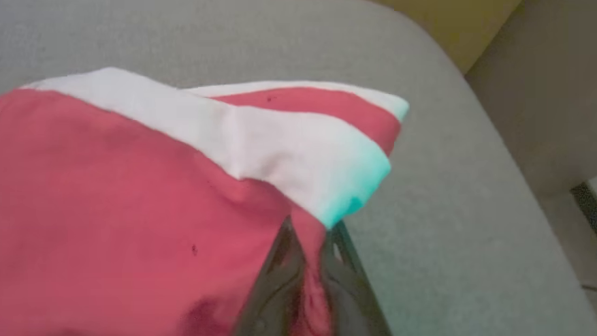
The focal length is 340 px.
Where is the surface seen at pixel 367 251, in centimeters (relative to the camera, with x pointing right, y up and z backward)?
(3.7, -4.5, -17.8)

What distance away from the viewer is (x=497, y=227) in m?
0.209

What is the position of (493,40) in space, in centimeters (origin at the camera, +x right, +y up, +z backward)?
(30.0, 19.6, -51.9)

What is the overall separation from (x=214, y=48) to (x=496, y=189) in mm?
225

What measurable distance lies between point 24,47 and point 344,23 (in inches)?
9.47

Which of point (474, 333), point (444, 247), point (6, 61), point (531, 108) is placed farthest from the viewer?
point (531, 108)

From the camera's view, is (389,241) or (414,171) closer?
(389,241)

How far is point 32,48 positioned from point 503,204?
1.079ft

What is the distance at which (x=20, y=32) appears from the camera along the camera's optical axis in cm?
23.4

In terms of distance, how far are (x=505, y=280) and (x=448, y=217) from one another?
0.048 m

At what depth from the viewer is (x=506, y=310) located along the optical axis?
176 millimetres

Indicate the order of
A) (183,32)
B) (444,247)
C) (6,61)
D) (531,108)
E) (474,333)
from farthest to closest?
(531,108), (183,32), (6,61), (444,247), (474,333)

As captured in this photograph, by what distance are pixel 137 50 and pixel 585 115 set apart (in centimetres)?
50.7

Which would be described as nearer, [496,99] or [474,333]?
[474,333]

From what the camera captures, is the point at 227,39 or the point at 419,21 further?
the point at 419,21

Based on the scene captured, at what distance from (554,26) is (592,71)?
0.080 metres

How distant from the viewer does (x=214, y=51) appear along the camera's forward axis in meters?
0.250

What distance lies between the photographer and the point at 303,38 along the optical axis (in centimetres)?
28.2

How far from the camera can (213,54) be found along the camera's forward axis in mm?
248

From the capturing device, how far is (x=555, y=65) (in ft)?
1.426

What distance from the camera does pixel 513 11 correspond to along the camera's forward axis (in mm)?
479

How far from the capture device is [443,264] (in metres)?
0.184

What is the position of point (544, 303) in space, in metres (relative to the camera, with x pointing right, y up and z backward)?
(0.145, -0.079, -0.184)
